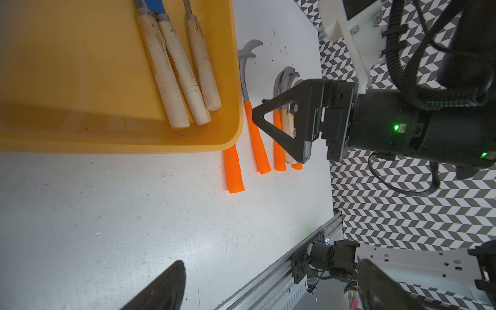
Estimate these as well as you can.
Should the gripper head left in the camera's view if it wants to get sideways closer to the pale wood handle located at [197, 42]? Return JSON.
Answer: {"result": "yes"}
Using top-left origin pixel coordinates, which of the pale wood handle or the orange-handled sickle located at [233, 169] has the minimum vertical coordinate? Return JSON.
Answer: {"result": "the pale wood handle"}
